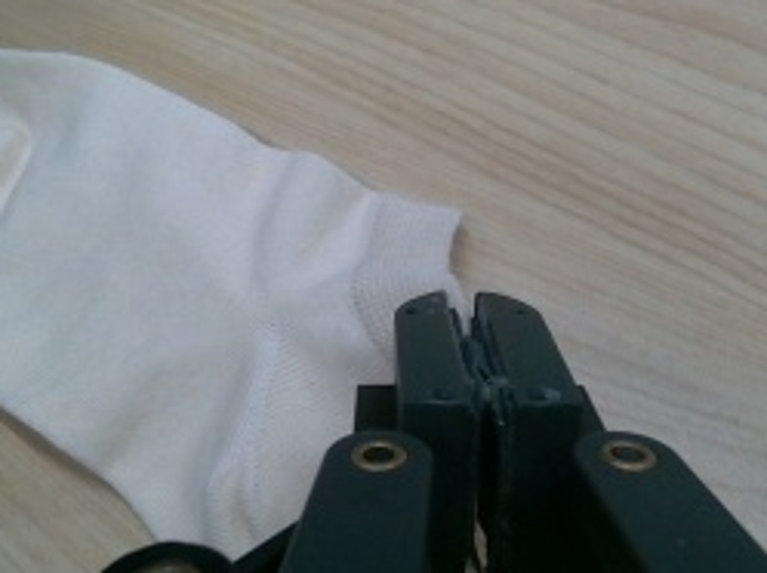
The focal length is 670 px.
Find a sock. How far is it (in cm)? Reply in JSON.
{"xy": [143, 269], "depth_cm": 14.3}
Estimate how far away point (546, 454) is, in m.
0.076
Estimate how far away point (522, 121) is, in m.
0.164
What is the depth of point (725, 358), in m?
0.129
